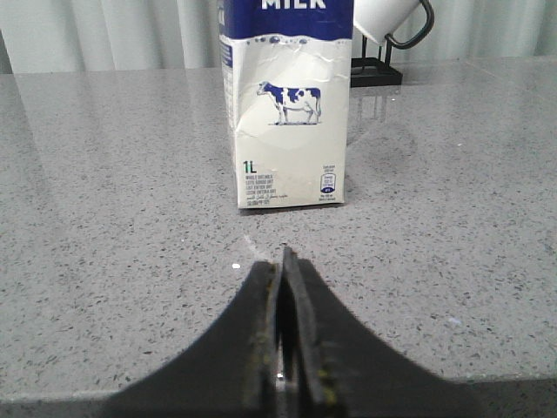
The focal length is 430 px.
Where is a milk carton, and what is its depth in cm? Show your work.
Location: (287, 48)
Edges: (226, 104), (347, 104)
Size in pixels = 347 - 226 = 121 px
Real size ≈ 7.4 cm
Distance from the camera = focal length · real size / size in pixels = 430 · 7.4 / 121 = 26.3 cm
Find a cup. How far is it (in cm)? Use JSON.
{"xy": [378, 17], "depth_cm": 52.2}
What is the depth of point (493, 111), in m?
0.472
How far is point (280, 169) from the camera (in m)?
0.273
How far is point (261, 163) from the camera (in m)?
0.270
